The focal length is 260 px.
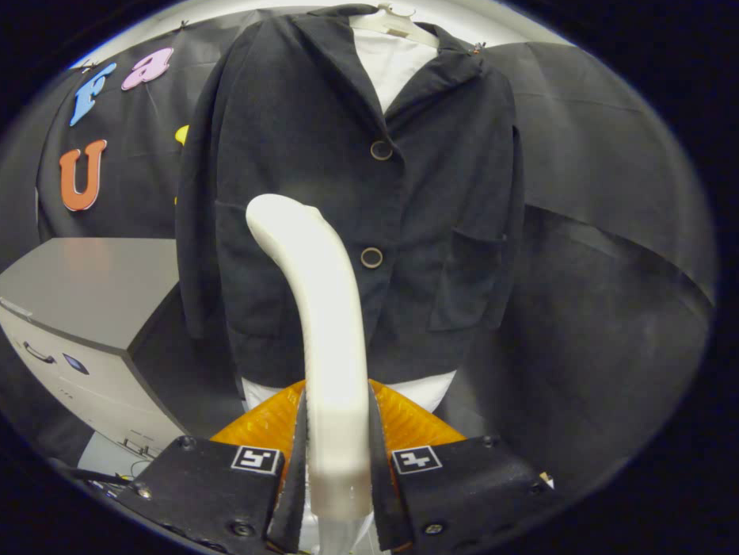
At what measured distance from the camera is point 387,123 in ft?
0.673

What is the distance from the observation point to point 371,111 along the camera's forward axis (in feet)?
0.584

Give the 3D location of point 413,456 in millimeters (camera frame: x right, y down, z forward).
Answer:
(16, 65, 61)

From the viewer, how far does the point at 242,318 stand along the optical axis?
0.242 m

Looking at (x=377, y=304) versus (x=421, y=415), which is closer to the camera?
(x=421, y=415)

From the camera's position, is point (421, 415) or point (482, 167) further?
point (482, 167)

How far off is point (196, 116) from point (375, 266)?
0.925 ft

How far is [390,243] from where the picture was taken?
9.85 inches

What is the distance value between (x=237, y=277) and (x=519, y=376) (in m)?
0.662

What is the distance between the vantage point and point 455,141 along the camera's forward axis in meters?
0.232

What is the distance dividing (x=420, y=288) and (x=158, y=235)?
31.08 inches

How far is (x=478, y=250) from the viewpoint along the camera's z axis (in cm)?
28.3

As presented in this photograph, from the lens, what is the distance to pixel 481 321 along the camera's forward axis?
361mm

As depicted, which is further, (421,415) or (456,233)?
(456,233)

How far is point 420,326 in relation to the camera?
11.74 inches

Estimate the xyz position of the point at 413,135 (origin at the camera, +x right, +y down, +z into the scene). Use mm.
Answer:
(48, -164, 217)

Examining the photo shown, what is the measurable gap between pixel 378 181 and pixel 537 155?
1.597ft

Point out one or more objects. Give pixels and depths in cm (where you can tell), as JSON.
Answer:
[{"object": "jacket", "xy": [337, 190], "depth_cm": 21.7}, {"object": "garment steamer", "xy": [320, 309]}, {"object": "white hanger", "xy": [393, 24]}, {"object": "black cloth wall", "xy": [607, 190]}]
